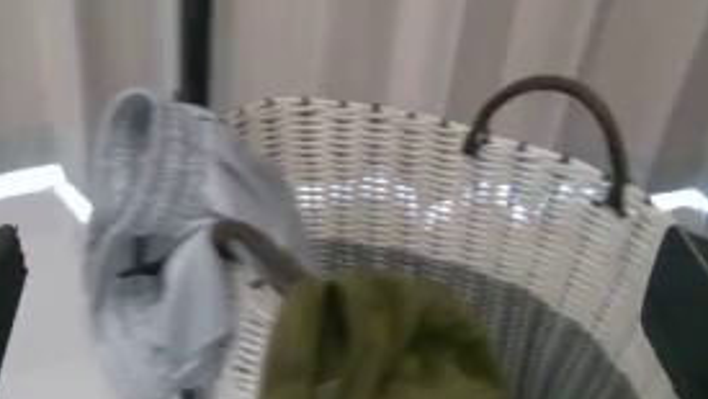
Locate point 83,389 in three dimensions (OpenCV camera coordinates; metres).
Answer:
(-0.342, 0.241, 1.009)

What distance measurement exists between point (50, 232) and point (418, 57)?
655 mm

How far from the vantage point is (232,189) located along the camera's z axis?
531mm

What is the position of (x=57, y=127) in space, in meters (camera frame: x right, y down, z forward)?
(-0.492, -0.120, 1.356)

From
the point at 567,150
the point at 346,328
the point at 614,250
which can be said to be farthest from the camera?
the point at 567,150

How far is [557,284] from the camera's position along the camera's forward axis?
0.748 meters

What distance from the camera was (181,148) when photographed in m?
0.504

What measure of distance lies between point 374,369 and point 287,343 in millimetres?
53

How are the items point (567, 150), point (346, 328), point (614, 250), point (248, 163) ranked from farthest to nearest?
point (567, 150) → point (614, 250) → point (248, 163) → point (346, 328)

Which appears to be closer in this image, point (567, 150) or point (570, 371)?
point (570, 371)

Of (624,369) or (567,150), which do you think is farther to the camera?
(567,150)

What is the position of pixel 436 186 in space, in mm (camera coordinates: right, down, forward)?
(74, -10, 781)

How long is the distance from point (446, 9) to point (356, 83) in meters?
0.183

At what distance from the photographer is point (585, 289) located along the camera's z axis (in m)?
0.725

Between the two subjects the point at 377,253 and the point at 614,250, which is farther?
the point at 377,253

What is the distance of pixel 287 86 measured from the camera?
137.5 centimetres

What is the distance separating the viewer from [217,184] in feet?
1.709

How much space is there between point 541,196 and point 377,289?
0.331 m

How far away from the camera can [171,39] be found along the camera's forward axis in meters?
1.276

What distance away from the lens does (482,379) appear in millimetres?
469

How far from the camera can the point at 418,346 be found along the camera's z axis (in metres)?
0.453

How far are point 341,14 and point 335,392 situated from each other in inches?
38.59

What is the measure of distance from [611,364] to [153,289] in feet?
1.309
